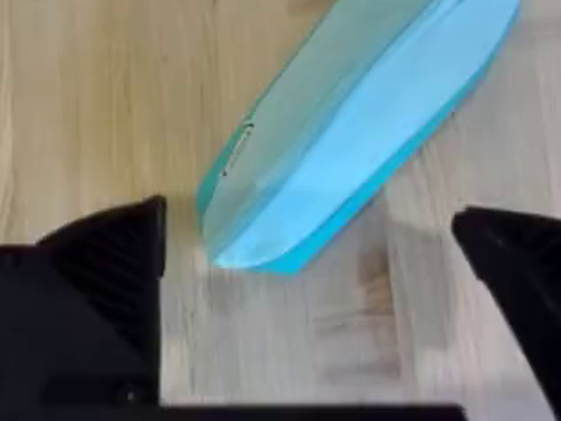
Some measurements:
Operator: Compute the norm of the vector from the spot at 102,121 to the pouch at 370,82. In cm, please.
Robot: 18.1cm
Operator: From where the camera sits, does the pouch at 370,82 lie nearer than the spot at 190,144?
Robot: yep
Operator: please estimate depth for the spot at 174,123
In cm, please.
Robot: 39.9cm
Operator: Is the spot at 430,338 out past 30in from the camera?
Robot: nope
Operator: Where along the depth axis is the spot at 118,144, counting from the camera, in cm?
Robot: 39.8cm
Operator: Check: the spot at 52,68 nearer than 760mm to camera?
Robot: yep
